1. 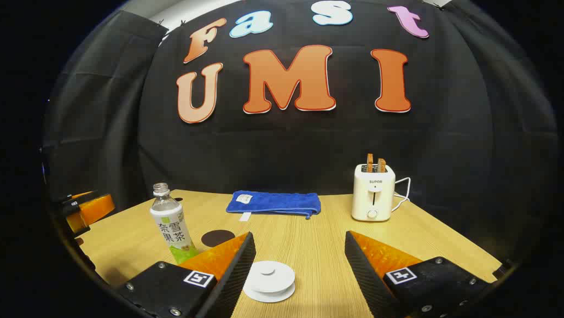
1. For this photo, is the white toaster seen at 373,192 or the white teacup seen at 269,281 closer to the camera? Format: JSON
{"estimate": "white teacup"}
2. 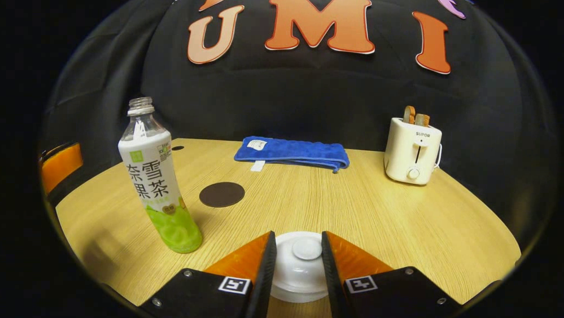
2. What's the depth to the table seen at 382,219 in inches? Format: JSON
{"estimate_in": 9.8}
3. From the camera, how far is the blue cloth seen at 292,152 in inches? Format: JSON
{"estimate_in": 20.3}
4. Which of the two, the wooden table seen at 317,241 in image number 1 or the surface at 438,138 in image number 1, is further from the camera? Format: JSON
{"estimate": "surface at 438,138 in image number 1"}
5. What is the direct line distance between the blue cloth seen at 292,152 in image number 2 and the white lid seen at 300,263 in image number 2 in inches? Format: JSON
{"estimate_in": 16.4}
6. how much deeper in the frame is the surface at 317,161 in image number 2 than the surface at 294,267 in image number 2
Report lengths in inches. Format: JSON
{"estimate_in": 14.5}
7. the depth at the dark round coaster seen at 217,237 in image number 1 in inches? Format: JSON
{"estimate_in": 16.0}
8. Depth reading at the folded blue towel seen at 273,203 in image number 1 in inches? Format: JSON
{"estimate_in": 24.3}
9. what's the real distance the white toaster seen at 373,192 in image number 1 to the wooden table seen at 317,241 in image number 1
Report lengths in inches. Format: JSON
{"estimate_in": 8.5}
